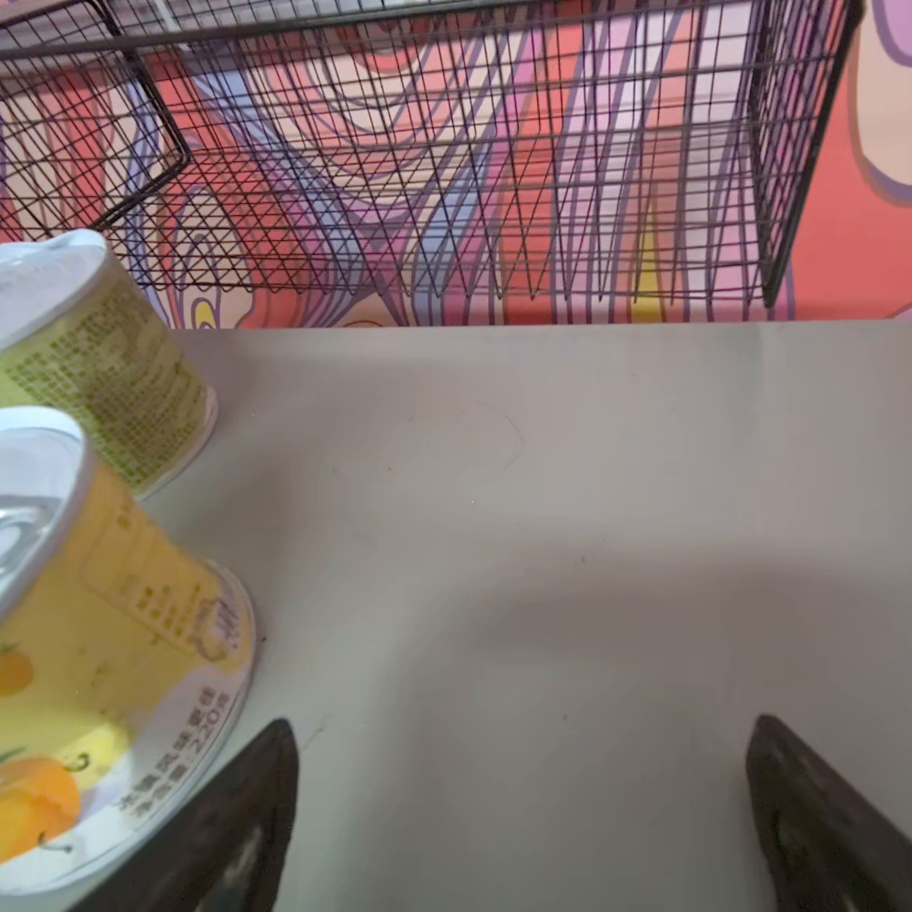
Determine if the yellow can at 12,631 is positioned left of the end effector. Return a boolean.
true
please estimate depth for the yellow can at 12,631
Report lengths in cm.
7.9 cm
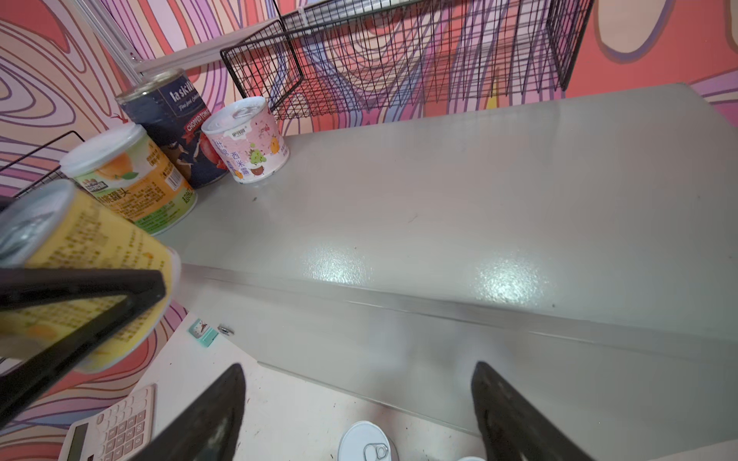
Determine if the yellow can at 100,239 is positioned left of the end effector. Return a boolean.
true
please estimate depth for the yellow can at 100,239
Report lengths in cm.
12.5 cm
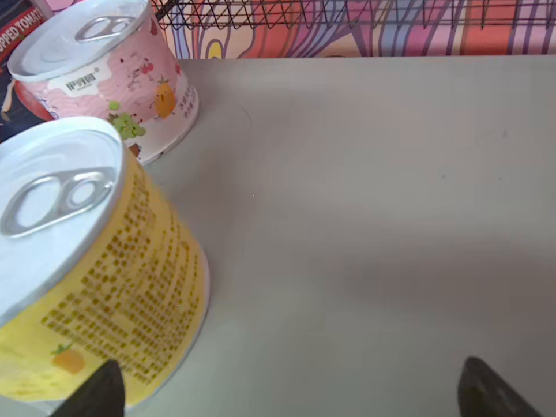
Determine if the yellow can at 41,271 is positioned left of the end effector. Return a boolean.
true
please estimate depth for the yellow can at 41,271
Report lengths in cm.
9.4 cm
